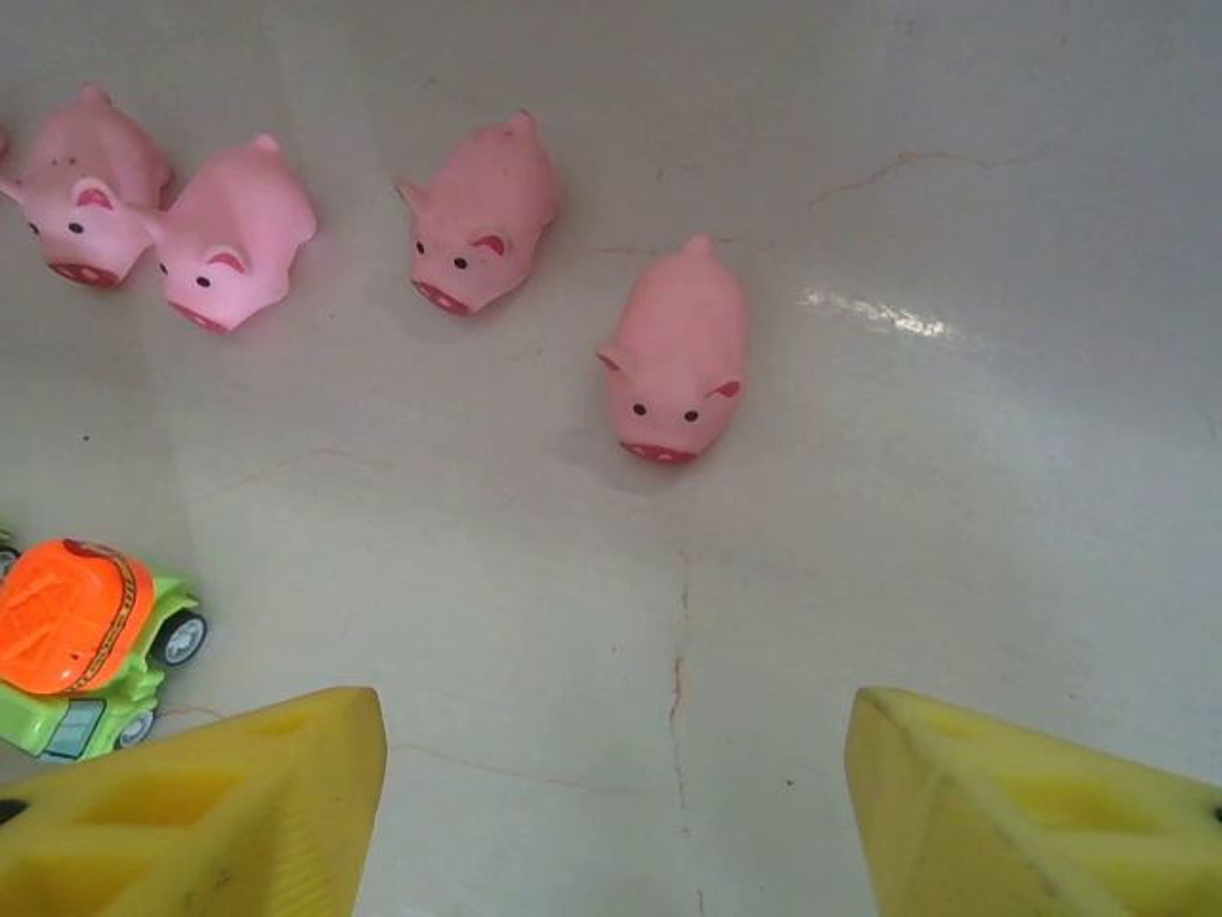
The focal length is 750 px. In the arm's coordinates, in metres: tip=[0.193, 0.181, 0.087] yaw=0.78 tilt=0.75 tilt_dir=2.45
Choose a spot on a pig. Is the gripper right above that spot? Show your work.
Pig: at (673, 354)
Spot straight below the gripper: (645, 705)
Offset right in the image ≈ 0.007 m
Offset up in the image ≈ 0.071 m
Image right, in the arm's axes = (cos(yaw), sin(yaw)) = (cos(0.78), sin(0.78)) = (0.711, 0.703)
Image up, in the arm's axes = (-sin(yaw), cos(yaw)) = (-0.703, 0.711)
Move = offset right * image right + offset up * image up = 0.007 * (0.711, 0.703) + 0.071 * (-0.703, 0.711) = (-0.045, 0.055) m
Goal = tip + move = (0.193, 0.181) + (-0.045, 0.055) = (0.148, 0.236) m
Distance to move = sqrt((-0.045)^2 + 0.055^2) = 0.071 m
Lined up (within 0.02 m)? 0.071 >= 0.02, so no
